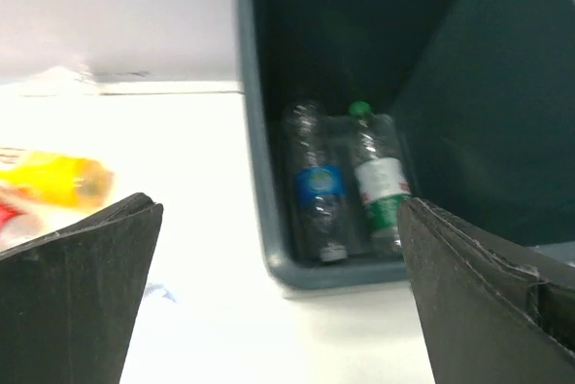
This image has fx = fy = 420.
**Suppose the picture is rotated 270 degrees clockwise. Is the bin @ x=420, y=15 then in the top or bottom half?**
top

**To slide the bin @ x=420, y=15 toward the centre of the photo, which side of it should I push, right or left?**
right

